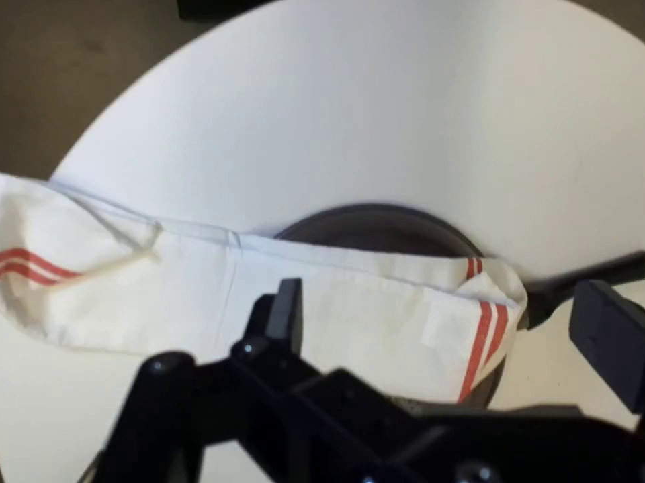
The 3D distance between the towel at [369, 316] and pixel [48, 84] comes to 1155 mm.
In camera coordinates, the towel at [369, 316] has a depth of 470 mm.
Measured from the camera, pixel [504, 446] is 87 mm away.
